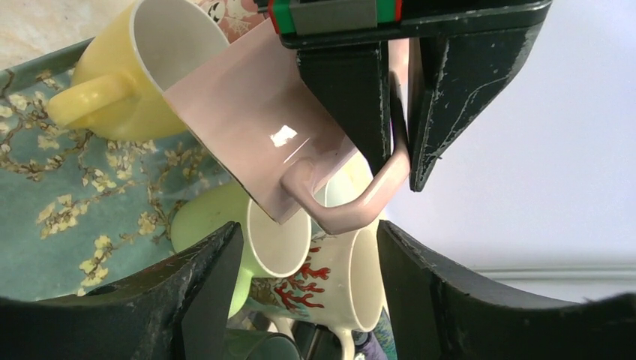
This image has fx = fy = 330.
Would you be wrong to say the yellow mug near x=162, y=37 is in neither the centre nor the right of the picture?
no
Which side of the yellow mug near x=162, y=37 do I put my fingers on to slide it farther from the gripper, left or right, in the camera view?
right
